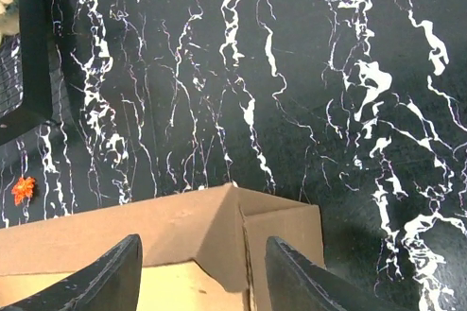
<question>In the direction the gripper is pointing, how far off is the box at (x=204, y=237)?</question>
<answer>About 0.016 m.</answer>
